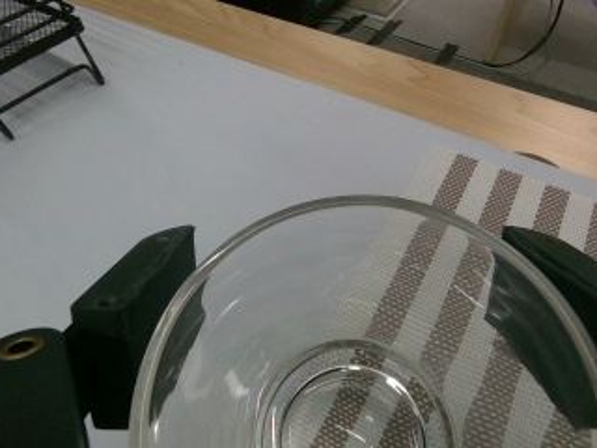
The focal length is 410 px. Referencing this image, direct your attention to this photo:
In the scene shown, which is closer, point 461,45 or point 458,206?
point 458,206

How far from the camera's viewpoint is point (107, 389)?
0.222ft

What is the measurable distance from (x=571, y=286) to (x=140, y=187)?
191 millimetres

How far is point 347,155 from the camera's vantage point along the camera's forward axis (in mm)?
214

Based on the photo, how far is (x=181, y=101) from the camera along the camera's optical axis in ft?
0.81

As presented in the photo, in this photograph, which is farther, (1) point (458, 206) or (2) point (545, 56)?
(2) point (545, 56)

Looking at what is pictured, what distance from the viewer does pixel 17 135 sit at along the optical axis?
0.24 meters

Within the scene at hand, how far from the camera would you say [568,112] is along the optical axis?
0.25 meters

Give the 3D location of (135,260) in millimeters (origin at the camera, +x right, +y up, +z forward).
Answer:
(-31, -7, 79)

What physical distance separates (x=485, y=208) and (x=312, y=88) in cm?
12.5

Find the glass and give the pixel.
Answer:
(357, 280)

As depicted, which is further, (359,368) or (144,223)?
(144,223)

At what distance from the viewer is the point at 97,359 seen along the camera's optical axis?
0.218 ft

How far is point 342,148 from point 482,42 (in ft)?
4.70

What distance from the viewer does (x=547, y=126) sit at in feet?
0.81

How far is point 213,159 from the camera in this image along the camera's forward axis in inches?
8.54

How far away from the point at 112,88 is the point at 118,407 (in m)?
0.24

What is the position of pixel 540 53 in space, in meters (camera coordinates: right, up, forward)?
(0.807, 0.571, 1.317)
